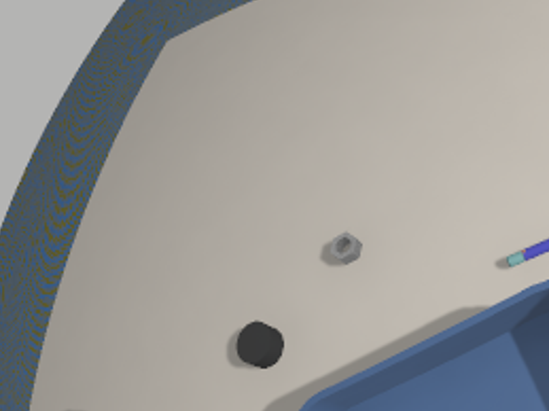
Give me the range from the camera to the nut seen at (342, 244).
0.439 m.
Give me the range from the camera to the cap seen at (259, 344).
0.417 m.
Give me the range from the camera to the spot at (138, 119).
0.895 m.
